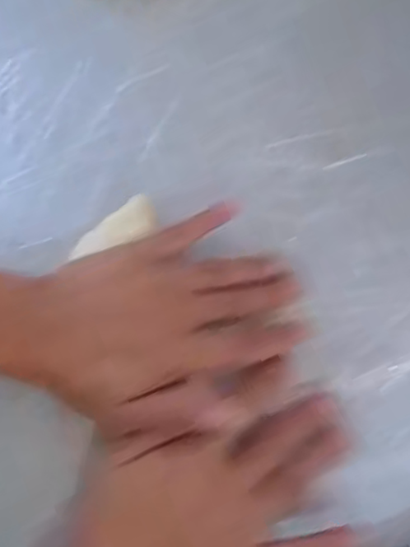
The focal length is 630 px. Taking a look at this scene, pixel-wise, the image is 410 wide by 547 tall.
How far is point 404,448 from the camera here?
38.0 centimetres

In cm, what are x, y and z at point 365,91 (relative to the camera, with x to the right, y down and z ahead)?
(10.2, -11.7, 40.5)

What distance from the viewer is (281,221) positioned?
39.0 centimetres

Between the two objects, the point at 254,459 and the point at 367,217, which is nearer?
the point at 254,459

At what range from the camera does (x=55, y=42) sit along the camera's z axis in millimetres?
394

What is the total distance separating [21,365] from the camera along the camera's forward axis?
12.45 inches

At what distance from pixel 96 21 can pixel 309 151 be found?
16.2cm

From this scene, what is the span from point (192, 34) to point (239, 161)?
0.092m

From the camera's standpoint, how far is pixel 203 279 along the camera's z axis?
1.156 feet

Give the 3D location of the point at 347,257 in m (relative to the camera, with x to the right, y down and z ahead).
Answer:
(0.085, -0.011, 0.391)

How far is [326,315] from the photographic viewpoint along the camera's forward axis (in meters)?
0.384

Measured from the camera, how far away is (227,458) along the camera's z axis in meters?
0.339

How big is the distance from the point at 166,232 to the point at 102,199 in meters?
0.056

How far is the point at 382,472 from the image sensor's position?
37.8 cm

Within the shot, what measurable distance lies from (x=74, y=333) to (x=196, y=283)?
0.236 feet

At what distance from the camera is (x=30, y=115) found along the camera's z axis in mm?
390

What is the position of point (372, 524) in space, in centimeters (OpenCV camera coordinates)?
(9.0, 13.5, 37.1)

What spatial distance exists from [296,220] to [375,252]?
0.166ft

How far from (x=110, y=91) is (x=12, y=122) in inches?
2.60

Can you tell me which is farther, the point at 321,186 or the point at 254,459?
the point at 321,186
